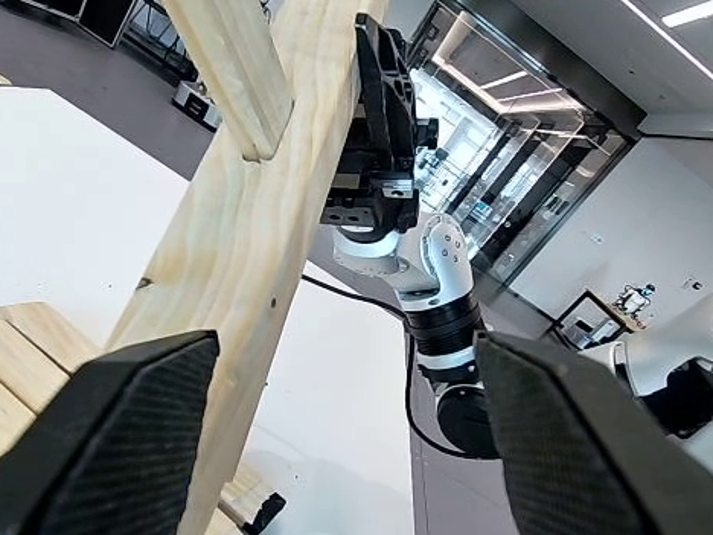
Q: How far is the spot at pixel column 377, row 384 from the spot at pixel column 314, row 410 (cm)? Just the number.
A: 13.6
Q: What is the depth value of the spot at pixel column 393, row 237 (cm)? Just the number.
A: 32.7
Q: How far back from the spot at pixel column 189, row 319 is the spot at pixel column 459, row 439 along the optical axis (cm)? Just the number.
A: 25.3
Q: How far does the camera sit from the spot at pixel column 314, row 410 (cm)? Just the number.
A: 44.8
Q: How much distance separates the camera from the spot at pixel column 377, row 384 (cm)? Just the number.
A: 56.6
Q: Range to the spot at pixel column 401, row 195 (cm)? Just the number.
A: 28.9
